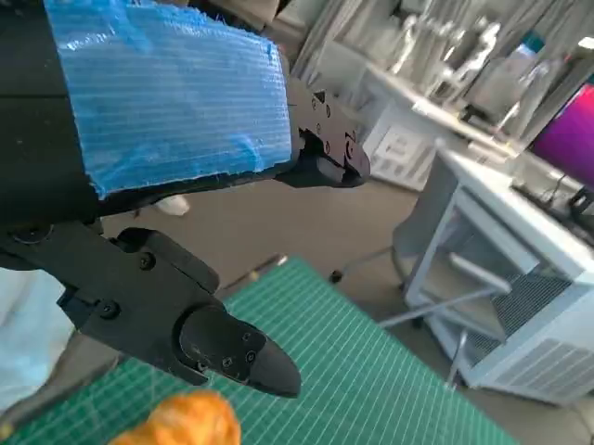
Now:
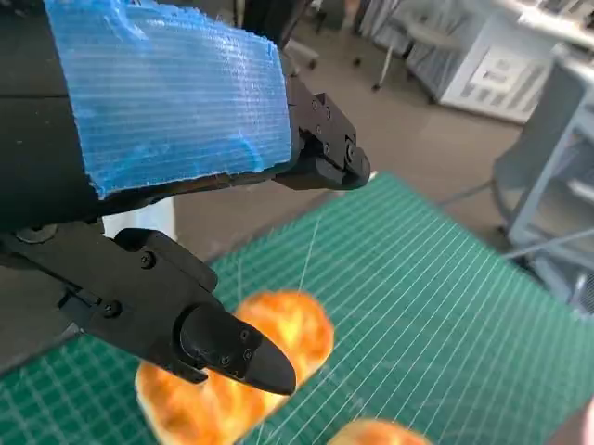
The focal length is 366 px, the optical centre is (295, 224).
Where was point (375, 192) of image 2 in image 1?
[285, 276]
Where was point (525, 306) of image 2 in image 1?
[408, 381]
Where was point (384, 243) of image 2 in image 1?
[291, 328]
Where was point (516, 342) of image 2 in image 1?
[400, 417]
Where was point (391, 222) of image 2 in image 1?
[298, 306]
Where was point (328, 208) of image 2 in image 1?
[241, 294]
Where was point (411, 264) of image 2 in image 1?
[314, 348]
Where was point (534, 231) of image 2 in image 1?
[425, 295]
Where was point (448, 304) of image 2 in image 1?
[345, 386]
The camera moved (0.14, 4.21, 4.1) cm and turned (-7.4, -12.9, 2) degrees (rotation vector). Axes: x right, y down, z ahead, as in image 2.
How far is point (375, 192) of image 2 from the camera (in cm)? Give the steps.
Same point in image 1: (285, 276)
Lens distortion: small
Corrected for the turn = (285, 276) rotated by (7.4, 12.9, -2) degrees = (369, 228)
Disparity in y = 228 - 192 = 36 px
Pixels from centre = 228 - 224 = 4 px
Depth = (focal length * move down - pixels from centre * move ahead) / disparity = (366 * 4.21 - 4 * 4.1) / 36 = (1540.86 - 16.4) / 36 = 1524.46 / 36 = 42.3 cm
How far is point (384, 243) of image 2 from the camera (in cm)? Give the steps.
Same point in image 1: (291, 328)
Lens distortion: small
Corrected for the turn = (291, 328) rotated by (7.4, 12.9, -2) degrees = (377, 279)
Disparity in y = 279 - 243 = 36 px
Pixels from centre = 279 - 224 = 55 px
Depth = (focal length * move down - pixels from centre * move ahead) / disparity = (366 * 4.21 - 55 * 4.1) / 36 = (1540.86 - 225.5) / 36 = 1315.36 / 36 = 36.5 cm
